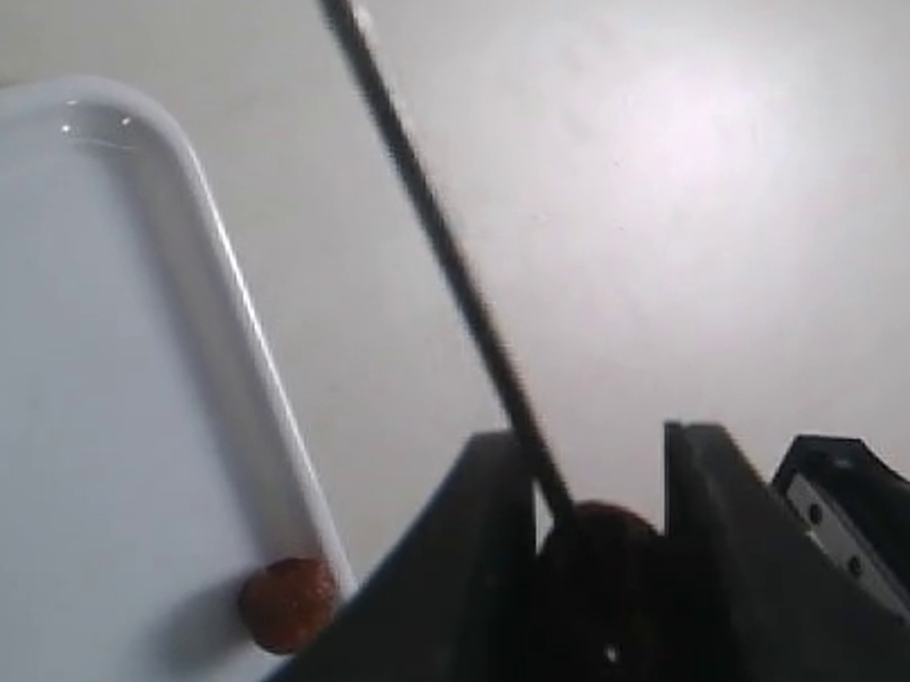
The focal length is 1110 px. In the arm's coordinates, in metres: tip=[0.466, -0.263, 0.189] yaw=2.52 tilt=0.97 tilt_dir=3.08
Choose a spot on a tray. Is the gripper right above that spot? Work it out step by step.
Tray: pixel (77, 401)
Where the gripper would land: (597, 509)
Gap right in the image ≈ 0.047 m (measured parallel to the ground, though from here the point appears left of the landing spot)
Gap up in the image ≈ -0.001 m
Image right, in the arm's axes = (cos(yaw), sin(yaw)) = (cos(2.52), sin(2.52)) = (-0.813, 0.582)
Image up, in the arm's axes = (-sin(yaw), cos(yaw)) = (-0.582, -0.813)
Move = gap right × image right + gap up × image up = 0.047 × (-0.813, 0.582) + (-0.001) × (-0.582, -0.813) = (-0.038, 0.028) m
Target = tip + move = (0.466, -0.263) + (-0.038, 0.028) = (0.428, -0.235) m
Distance to move = √((-0.038)² + 0.028²) = 0.047 m
Lined up (within 0.02 m)? 0.047 ≥ 0.02, so no
